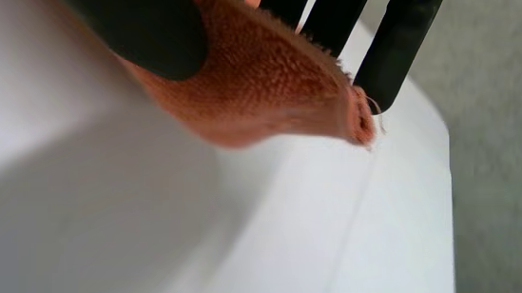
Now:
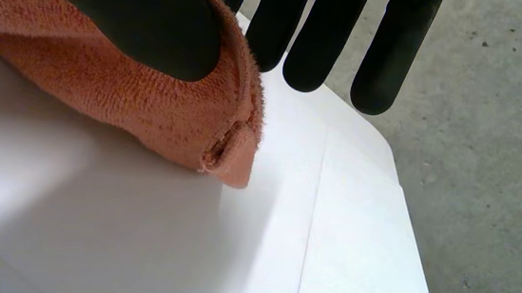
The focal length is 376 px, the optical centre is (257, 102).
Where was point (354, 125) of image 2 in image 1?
[416, 105]
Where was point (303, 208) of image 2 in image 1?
[359, 177]
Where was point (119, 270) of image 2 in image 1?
[226, 201]
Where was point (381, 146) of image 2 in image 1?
[439, 130]
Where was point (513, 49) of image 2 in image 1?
out of view
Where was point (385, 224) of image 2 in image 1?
[428, 202]
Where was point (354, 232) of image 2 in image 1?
[398, 204]
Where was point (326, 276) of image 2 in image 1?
[370, 234]
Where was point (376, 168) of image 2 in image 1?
[429, 150]
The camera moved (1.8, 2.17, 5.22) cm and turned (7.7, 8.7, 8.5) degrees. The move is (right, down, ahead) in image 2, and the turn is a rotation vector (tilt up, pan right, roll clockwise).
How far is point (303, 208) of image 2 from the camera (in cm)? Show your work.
Same point in image 1: (359, 177)
Lens distortion: small
Corrected for the turn = (359, 177) rotated by (-7.7, -8.7, -8.5) degrees = (316, 216)
Shift in x = 316 - 303 = 13 px
Pixels from centre = 316 - 257 = 59 px
Depth = (focal length · move right - pixels from centre · move ahead) / shift = (376 · 1.8 - 59 · 5.22) / 13 = (676.8 - 307.98) / 13 = 368.82 / 13 = 28.4 cm
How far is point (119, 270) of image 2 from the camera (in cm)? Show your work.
Same point in image 1: (226, 201)
Lens distortion: small
Corrected for the turn = (226, 201) rotated by (-7.7, -8.7, -8.5) degrees = (185, 268)
Shift in x = 185 - 119 = 66 px
Pixels from centre = 185 - 257 = -72 px
Depth = (focal length · move right - pixels from centre · move ahead) / shift = (376 · 1.8 - (-72) · 5.22) / 66 = (676.8 - (-375.84)) / 66 = 1052.64 / 66 = 15.9 cm
